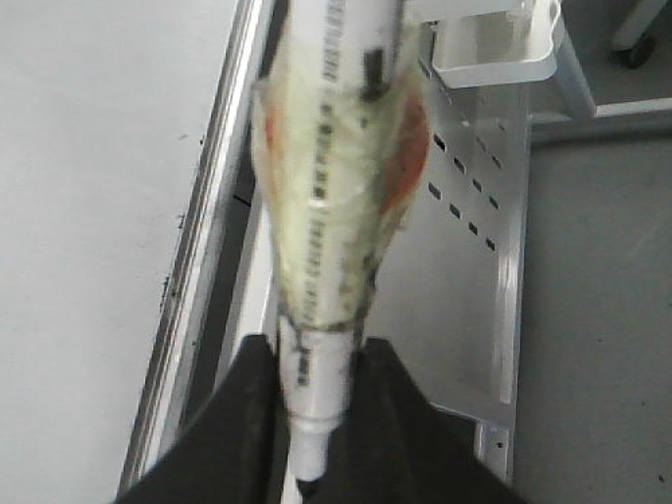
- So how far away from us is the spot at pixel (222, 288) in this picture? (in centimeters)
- about 27.5 cm
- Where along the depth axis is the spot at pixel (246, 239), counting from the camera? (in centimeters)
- about 29.4 cm
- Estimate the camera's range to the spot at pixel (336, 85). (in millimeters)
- about 82 mm
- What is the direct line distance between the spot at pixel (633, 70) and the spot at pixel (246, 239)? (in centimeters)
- about 95.5 cm
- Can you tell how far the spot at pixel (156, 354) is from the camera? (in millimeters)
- about 240 mm
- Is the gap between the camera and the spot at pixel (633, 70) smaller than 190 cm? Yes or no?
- yes
